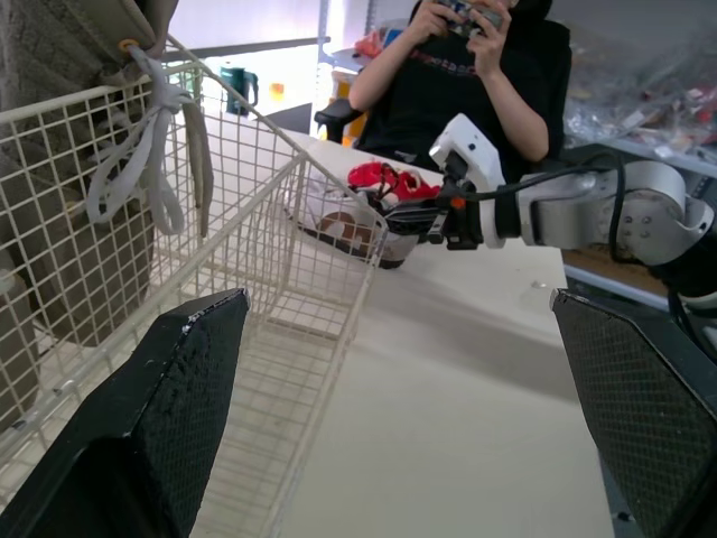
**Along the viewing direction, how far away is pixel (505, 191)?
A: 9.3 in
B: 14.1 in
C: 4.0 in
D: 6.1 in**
B

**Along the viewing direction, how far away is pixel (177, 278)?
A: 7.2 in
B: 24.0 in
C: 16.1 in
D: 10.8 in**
A

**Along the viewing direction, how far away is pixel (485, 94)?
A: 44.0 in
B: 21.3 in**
A

